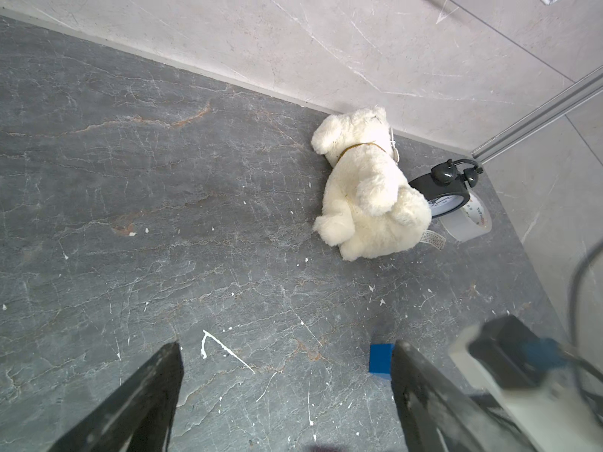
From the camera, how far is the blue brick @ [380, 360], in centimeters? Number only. 33.7
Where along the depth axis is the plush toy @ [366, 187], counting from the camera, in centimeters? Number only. 30.1
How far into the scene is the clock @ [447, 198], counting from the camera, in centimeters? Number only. 44.1
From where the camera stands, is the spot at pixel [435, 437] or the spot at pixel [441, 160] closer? spot at pixel [435, 437]
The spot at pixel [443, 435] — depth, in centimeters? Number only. 7.3
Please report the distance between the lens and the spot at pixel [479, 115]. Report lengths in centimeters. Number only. 65.2
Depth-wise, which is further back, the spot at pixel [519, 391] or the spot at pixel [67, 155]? spot at pixel [67, 155]
